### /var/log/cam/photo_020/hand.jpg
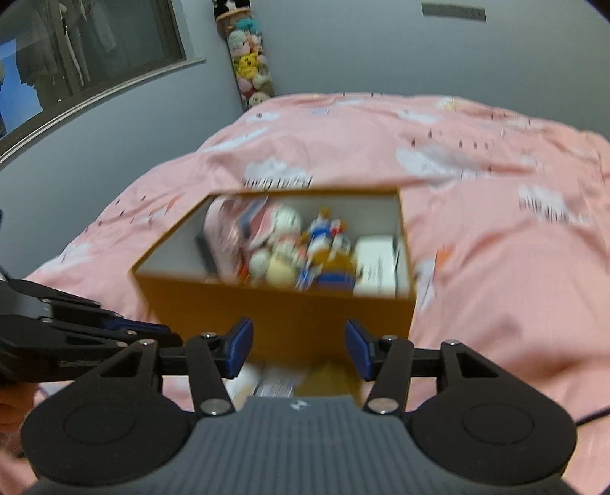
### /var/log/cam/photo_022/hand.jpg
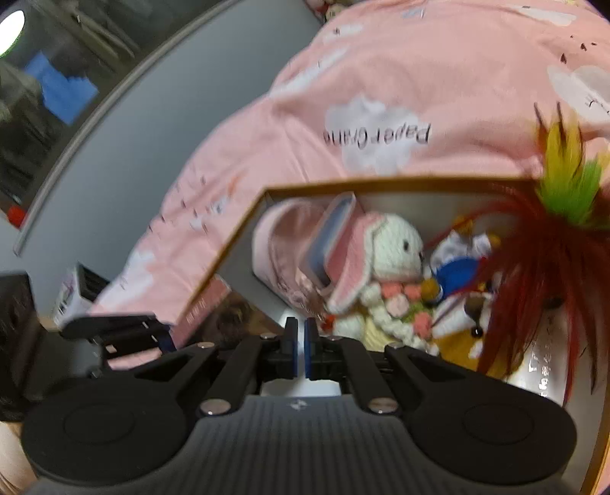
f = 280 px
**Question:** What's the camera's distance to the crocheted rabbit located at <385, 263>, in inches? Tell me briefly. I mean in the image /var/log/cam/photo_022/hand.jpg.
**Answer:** 7.3 inches from the camera.

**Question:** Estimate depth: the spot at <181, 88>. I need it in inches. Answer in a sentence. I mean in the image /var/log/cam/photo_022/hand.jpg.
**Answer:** The spot at <181, 88> sits about 40.6 inches away.

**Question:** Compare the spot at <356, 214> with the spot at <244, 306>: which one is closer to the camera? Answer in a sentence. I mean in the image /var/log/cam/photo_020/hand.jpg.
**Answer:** The spot at <244, 306> is nearer.

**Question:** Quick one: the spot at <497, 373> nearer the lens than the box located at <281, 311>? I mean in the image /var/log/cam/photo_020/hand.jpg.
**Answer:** yes

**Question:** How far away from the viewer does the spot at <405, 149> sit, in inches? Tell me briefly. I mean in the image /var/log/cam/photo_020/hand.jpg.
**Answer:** Approximately 20.6 inches.

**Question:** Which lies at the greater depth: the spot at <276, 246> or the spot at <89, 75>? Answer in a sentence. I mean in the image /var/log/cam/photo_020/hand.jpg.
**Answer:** The spot at <89, 75> is further away.

